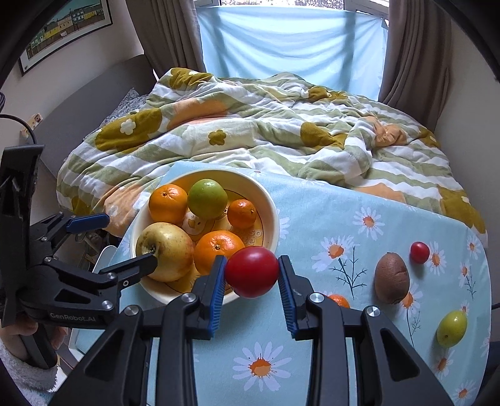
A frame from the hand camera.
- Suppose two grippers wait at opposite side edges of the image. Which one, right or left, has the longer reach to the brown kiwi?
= left
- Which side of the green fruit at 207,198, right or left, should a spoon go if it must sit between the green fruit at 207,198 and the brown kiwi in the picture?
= right
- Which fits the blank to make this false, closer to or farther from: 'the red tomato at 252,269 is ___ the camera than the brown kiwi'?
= farther from
